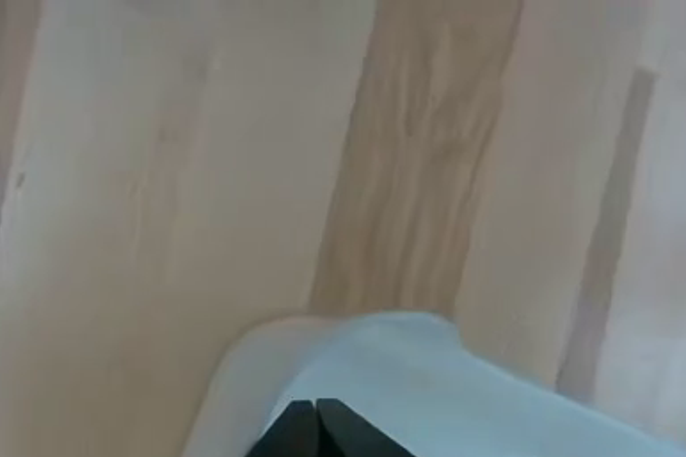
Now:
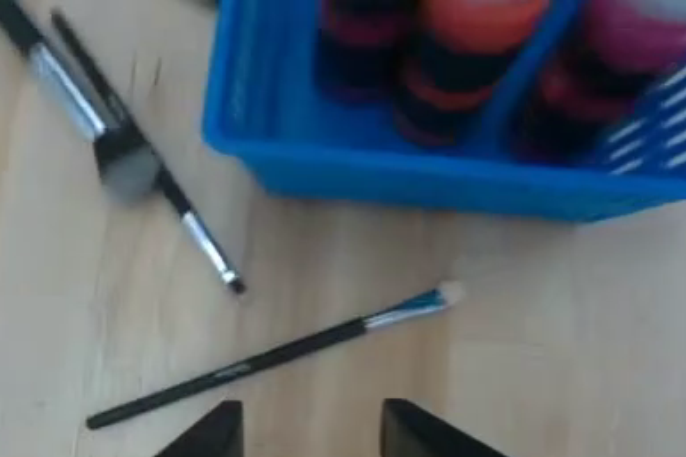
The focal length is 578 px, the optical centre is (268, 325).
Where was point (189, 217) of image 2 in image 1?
out of view
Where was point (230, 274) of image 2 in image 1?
out of view
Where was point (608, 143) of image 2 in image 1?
out of view
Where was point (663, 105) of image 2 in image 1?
out of view
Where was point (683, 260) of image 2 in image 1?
out of view
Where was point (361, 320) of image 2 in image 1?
out of view
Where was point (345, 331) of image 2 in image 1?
out of view
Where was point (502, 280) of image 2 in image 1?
out of view
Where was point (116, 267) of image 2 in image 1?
out of view
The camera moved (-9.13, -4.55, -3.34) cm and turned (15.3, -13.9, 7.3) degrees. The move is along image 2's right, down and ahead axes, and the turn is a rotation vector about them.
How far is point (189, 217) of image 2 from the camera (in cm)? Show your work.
In image 1: out of view, so can't triangulate
Depth by eye: about 21.2 cm
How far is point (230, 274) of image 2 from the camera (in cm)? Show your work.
In image 1: out of view, so can't triangulate
Depth by eye: about 21.0 cm
